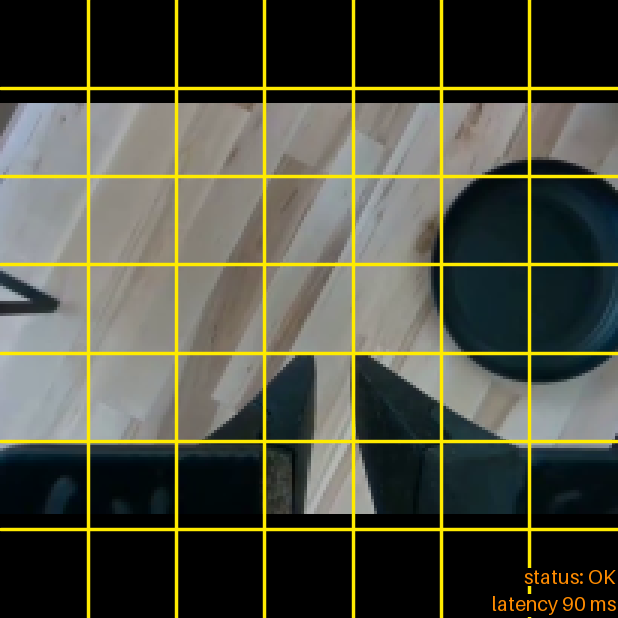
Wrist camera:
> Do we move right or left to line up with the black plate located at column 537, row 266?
To grasp the black plate located at column 537, row 266, the jaws have to slide right.
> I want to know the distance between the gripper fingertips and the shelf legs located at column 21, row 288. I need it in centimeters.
The Euclidean distance from the gripper fingertips to the shelf legs located at column 21, row 288 is 34.8 cm.
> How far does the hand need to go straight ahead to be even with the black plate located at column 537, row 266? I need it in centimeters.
The fingertips would draw even with the black plate located at column 537, row 266 after a forward move of 24.9 cm.
